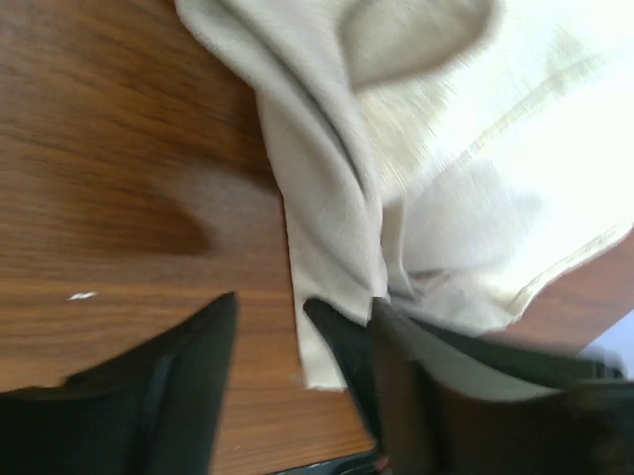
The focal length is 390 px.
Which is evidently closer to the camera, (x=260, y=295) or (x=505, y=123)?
(x=505, y=123)

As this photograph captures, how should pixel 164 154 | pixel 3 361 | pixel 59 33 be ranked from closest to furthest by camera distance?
pixel 59 33 → pixel 164 154 → pixel 3 361

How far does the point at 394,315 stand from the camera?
0.122 m

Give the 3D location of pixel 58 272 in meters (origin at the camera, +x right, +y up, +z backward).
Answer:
(-0.096, -0.012, -0.139)

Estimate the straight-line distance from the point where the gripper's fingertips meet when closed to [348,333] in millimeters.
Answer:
43

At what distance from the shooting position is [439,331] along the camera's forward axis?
17.4cm

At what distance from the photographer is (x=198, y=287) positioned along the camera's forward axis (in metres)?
0.172

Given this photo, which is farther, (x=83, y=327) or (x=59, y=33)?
(x=83, y=327)

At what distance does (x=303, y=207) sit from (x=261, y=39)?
5.7 cm

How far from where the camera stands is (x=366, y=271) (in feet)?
0.513

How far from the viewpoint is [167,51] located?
0.354 feet

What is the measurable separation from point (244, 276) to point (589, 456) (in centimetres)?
15.7

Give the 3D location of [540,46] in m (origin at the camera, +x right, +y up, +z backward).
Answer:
(0.084, 0.076, -0.148)

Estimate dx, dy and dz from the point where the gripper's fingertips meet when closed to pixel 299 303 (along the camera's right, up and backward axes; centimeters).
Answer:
(-0.4, -0.9, -5.6)

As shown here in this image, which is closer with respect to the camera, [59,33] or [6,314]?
[59,33]

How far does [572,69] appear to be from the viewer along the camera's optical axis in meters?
0.162

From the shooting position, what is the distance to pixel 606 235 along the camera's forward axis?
29.7 centimetres

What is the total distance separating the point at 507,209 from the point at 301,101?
14.4cm

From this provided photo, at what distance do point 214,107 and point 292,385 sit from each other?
0.204 metres

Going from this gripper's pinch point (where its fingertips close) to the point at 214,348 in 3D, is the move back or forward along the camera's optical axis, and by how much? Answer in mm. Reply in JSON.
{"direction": "back", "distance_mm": 34}

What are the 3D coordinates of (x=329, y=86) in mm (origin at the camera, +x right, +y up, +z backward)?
(2, 46, -115)

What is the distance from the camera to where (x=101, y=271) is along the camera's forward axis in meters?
0.146

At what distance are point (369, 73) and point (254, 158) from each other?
0.163ft

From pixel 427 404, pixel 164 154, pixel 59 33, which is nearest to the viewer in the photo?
pixel 427 404

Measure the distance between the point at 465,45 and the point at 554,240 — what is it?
0.588 ft

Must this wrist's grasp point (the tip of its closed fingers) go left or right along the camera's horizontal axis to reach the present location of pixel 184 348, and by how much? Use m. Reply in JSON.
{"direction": "left", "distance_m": 0.025}

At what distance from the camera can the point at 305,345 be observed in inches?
9.33
